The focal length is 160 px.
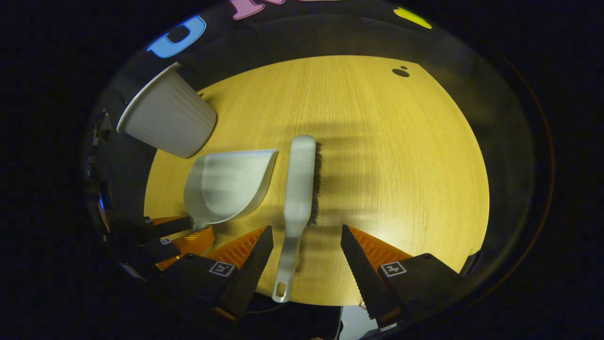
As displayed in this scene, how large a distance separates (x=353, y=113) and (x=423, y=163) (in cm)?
17.4

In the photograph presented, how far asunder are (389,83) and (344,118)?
0.672 ft

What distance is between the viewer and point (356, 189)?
0.222 metres

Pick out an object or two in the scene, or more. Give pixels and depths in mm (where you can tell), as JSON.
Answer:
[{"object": "dustpan", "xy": [227, 186], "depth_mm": 267}, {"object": "broom", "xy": [299, 189]}]

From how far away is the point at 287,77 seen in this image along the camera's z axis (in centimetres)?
35.6

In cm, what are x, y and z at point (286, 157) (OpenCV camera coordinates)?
(-2.9, -3.1, 26.2)

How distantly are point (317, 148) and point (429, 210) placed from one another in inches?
9.19

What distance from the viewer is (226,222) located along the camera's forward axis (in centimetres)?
25.0

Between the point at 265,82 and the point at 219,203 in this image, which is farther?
the point at 265,82

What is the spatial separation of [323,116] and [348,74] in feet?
0.641

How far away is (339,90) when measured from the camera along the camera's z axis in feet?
0.961

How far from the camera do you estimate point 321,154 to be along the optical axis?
25.3cm

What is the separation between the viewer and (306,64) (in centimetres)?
36.7

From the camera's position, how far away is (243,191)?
25.8cm

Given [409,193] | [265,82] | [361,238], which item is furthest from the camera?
[265,82]

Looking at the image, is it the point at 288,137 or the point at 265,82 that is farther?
the point at 265,82

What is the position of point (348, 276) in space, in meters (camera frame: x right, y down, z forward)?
(0.072, 0.185, 0.179)

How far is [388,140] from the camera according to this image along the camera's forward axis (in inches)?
9.15
